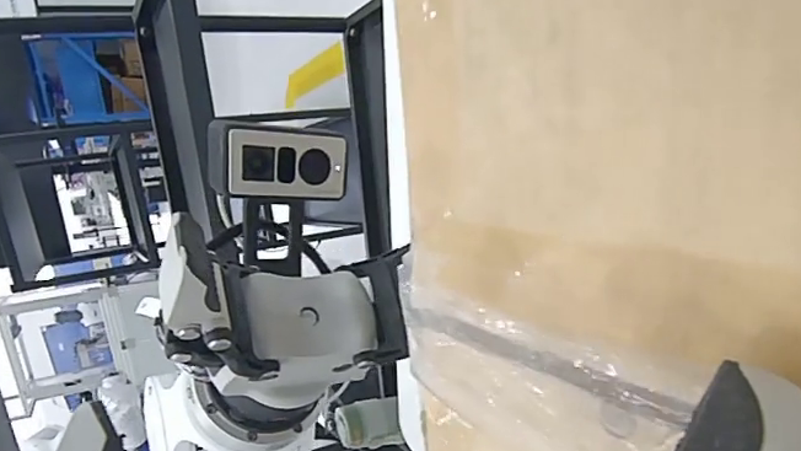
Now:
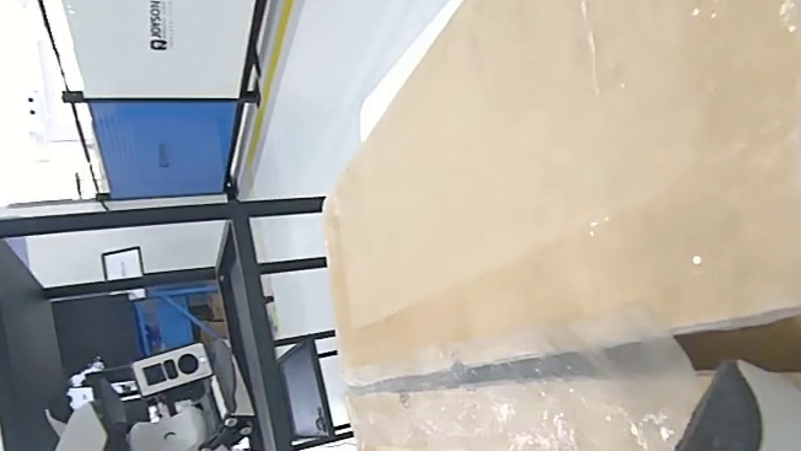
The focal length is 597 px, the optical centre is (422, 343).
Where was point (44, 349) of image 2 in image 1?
out of view
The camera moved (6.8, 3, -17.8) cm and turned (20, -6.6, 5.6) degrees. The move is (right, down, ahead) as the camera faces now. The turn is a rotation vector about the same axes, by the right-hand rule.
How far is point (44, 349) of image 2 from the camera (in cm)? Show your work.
Same point in image 1: out of view, so can't triangulate
Depth ≈ 93.4 cm
